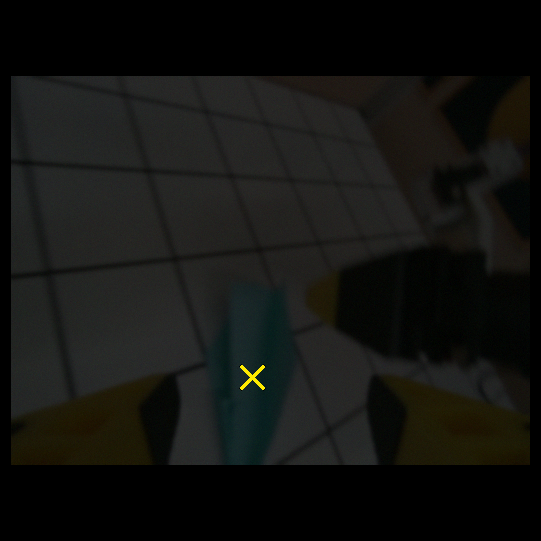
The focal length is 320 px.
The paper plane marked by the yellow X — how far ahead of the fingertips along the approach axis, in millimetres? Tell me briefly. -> About 134 millimeters, forward only.
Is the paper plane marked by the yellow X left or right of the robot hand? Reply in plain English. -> Left for the paper plane marked by the yellow X.
